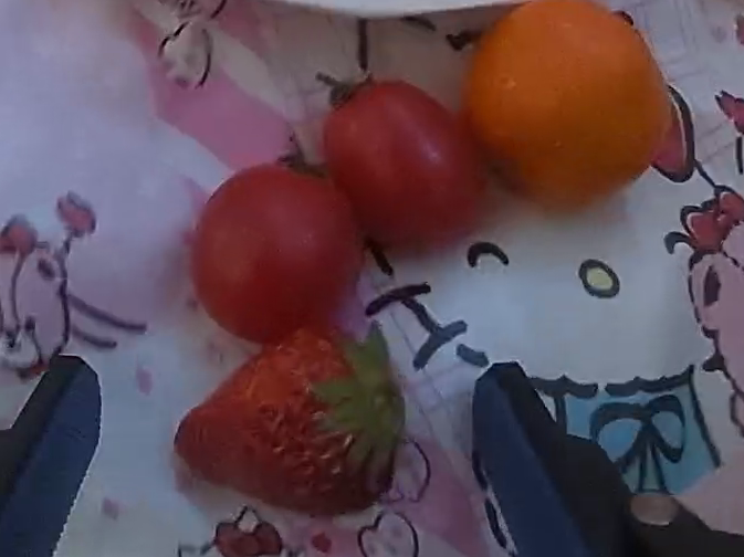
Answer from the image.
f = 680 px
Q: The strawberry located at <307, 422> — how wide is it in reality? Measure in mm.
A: ~35 millimeters
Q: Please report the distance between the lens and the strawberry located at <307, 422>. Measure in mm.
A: ~99 millimeters
